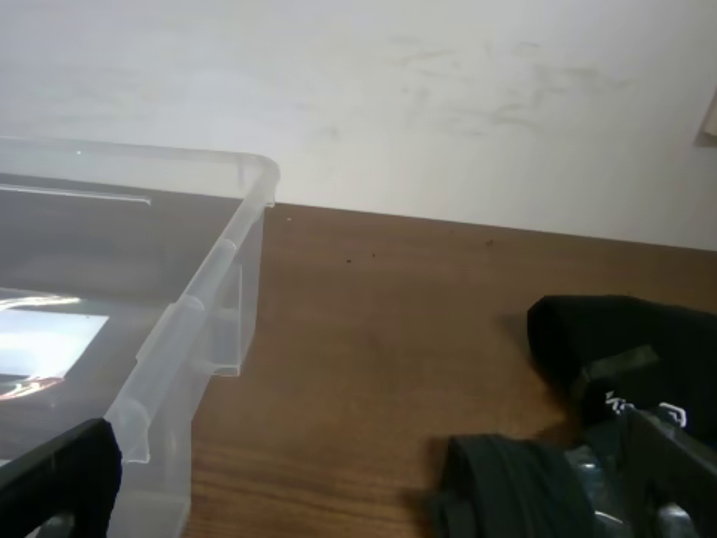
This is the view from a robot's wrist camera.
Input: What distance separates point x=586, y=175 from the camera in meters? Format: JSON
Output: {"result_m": 0.565}
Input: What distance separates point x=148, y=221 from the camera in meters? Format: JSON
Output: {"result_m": 0.367}
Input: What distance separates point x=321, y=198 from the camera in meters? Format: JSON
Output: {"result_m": 0.622}
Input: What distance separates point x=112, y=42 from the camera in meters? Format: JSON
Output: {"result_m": 0.547}
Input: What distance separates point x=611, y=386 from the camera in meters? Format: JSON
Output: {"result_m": 0.324}
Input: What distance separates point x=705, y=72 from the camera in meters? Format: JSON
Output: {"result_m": 0.494}
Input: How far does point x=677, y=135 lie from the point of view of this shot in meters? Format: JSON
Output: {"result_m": 0.530}
